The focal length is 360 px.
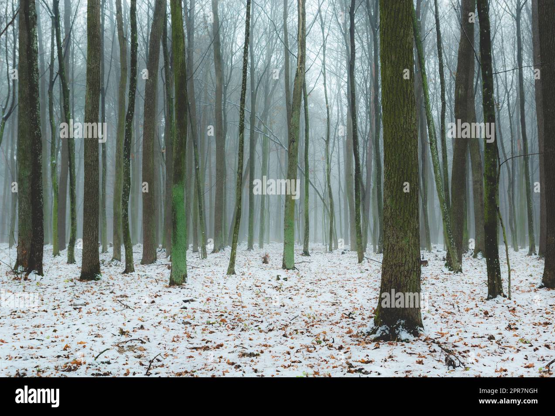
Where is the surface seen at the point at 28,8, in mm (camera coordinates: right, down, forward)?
(-5547, -4456, 8039)

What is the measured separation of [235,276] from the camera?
32.4 feet

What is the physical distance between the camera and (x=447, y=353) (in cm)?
415

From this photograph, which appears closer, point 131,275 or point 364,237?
point 131,275

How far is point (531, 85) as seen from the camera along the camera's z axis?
18.8 metres

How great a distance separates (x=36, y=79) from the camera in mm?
8242

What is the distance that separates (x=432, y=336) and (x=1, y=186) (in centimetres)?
5598

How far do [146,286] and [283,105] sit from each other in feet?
72.6

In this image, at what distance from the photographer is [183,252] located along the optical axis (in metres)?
8.66

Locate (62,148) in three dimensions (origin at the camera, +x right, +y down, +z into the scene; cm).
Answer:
(-940, -261, 1575)

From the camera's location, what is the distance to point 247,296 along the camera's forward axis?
7705 mm

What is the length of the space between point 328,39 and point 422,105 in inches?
337

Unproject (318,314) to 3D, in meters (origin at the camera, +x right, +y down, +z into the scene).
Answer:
(0.73, 1.89, 6.42)

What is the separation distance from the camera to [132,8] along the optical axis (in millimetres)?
9185

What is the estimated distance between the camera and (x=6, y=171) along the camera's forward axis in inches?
1047

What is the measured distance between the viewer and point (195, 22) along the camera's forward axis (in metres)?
20.8

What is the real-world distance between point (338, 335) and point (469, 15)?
9518 mm

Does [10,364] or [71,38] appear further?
[71,38]

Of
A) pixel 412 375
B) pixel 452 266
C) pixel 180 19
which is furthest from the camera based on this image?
pixel 452 266

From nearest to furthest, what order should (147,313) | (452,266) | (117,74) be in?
1. (147,313)
2. (452,266)
3. (117,74)

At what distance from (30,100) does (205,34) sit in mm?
16556

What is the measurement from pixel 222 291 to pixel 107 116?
2107cm

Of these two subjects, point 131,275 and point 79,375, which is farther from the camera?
point 131,275
